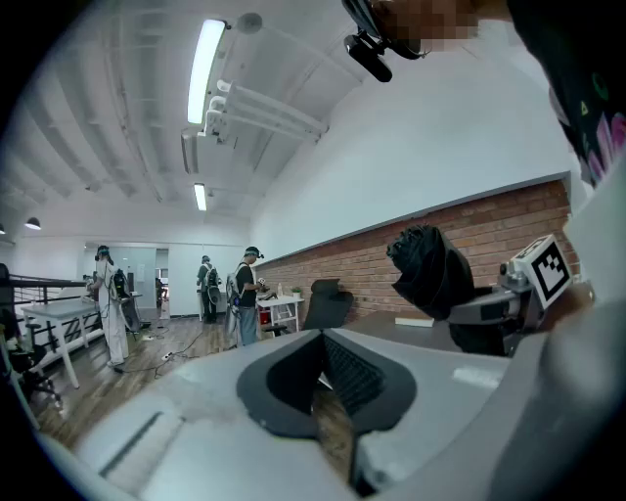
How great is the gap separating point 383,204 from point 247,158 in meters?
2.41

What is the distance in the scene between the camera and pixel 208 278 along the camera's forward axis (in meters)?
2.61

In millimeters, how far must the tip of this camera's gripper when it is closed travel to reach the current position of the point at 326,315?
1307

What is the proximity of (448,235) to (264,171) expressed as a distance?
9.513 ft

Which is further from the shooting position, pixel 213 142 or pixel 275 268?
pixel 275 268

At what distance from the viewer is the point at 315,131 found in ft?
4.95

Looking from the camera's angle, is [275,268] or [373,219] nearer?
[373,219]

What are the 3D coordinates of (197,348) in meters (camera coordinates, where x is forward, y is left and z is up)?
(1.597, 1.734, -1.416)

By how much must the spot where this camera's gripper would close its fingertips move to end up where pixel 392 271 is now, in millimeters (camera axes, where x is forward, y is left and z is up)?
(909, -570, -86)

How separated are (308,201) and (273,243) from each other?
1209 mm

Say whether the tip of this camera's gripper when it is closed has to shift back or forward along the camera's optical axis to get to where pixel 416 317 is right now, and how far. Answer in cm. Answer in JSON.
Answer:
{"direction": "forward", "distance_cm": 59.8}

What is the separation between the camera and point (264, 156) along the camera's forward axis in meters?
2.14

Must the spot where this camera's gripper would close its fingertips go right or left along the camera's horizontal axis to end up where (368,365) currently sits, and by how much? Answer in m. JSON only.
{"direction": "right", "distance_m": 0.019}

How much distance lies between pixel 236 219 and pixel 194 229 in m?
1.25

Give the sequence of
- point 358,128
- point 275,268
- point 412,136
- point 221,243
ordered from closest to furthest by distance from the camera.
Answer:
1. point 412,136
2. point 358,128
3. point 275,268
4. point 221,243

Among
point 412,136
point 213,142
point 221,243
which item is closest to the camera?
point 412,136

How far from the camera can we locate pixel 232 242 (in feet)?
13.00

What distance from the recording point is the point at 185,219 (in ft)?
10.74

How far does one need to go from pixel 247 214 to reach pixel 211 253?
1.55m

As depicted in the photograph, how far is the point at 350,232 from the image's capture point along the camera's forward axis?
119.4 cm

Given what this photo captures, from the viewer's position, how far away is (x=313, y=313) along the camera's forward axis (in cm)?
140.4

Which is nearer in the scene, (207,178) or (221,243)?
(207,178)

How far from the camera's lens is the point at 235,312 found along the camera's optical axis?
1.65 m

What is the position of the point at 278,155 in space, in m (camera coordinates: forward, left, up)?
(2.143, 0.605, 1.618)

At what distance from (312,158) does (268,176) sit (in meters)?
1.35

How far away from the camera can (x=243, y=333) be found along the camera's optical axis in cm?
170.2

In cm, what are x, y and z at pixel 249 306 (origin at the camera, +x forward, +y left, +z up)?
(172.8, 82.6, -68.7)
